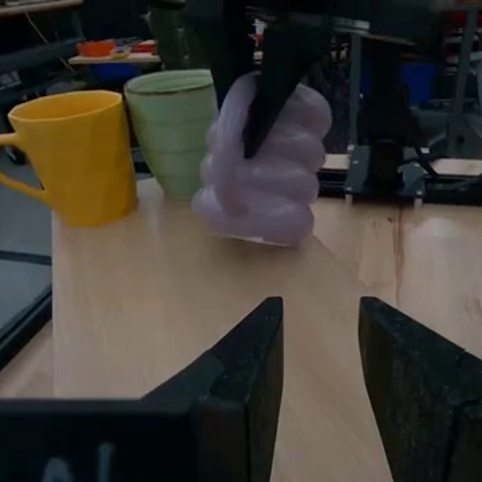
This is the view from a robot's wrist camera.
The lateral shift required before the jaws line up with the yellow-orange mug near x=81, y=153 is 17.5 centimetres left.
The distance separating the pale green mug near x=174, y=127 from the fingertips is 30.1 centimetres.
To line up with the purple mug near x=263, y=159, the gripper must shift left.
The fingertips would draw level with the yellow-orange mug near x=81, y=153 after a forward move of 24.8 centimetres.
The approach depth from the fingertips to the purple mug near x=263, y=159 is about 17.1 centimetres.
